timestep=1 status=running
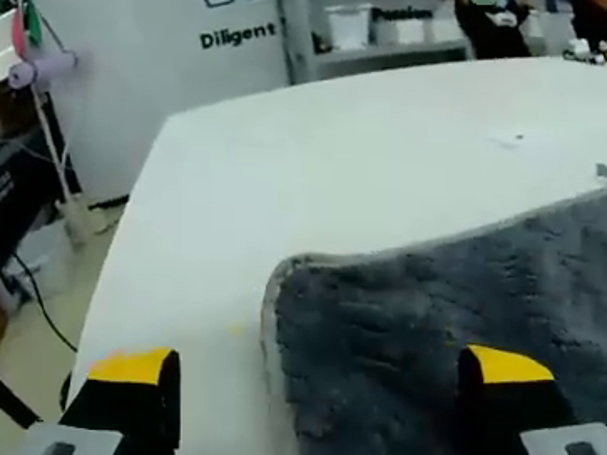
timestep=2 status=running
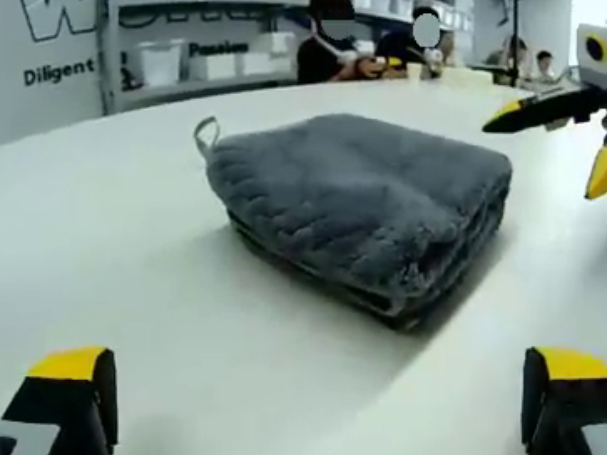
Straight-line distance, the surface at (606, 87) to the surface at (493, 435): 0.3m.
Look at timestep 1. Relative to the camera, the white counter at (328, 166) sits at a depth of 0.4m.
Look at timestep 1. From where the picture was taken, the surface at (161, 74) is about 2.1m away.
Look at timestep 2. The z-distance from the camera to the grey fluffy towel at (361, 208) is 0.2m.
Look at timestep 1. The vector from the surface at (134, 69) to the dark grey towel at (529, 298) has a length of 2.5m.
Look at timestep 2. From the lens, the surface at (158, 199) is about 0.3m away.
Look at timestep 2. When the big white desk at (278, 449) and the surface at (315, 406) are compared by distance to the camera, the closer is the big white desk at (278, 449).
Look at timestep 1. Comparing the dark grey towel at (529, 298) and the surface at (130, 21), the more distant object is the surface at (130, 21).
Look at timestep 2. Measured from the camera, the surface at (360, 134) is 0.3m away.
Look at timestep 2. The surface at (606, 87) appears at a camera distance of 0.2m.
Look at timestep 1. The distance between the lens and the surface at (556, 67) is 0.8m.
